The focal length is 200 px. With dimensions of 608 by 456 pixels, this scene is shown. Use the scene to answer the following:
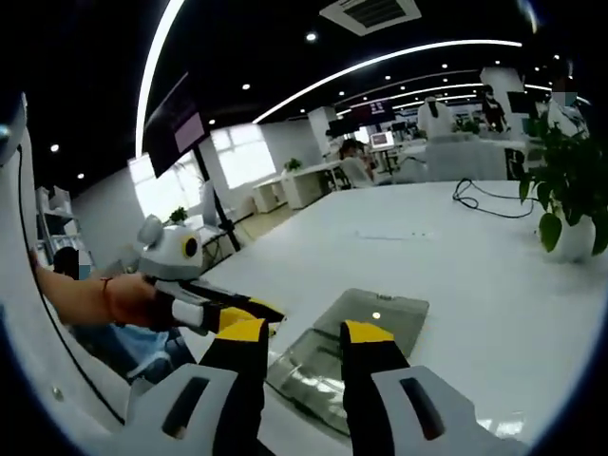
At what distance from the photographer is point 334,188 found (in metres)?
4.356

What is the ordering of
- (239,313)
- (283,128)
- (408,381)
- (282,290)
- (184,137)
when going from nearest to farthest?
(408,381) → (239,313) → (282,290) → (184,137) → (283,128)

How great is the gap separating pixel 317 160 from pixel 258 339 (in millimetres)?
6924

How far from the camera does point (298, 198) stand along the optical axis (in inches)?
159.80

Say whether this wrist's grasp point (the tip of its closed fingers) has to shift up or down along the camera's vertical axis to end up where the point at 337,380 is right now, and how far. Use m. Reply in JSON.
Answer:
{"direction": "down", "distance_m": 0.152}

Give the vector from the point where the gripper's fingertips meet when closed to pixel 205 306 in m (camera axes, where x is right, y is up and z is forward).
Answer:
(-0.094, -0.005, 0.033)

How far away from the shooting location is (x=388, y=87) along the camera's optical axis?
4541mm

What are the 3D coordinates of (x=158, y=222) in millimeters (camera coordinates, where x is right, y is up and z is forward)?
(-172, 12, 191)

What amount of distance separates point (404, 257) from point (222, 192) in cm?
514.4

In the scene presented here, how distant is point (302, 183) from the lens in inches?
161.06

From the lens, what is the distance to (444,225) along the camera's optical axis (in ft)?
1.656

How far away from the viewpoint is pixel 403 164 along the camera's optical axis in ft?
7.761

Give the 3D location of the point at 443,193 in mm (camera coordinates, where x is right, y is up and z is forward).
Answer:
(611, 175, 724)

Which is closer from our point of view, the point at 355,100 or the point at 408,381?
the point at 408,381

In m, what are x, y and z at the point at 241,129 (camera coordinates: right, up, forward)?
(-1.834, 3.018, 5.135)

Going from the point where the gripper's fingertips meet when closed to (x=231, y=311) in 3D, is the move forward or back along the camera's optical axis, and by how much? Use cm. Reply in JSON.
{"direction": "forward", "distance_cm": 3.4}

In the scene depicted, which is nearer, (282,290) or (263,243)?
(282,290)

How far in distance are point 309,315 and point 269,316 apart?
19.2cm

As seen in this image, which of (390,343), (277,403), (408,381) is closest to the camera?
(408,381)

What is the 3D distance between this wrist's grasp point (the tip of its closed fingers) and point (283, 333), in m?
0.274

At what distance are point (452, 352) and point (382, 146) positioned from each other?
2.861 meters

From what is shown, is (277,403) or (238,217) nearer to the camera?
(277,403)

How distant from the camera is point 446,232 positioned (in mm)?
469

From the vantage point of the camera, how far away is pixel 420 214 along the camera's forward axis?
0.626m

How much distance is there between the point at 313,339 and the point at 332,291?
6.16 inches

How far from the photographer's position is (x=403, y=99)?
4824mm

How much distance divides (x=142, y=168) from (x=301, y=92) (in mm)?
4315
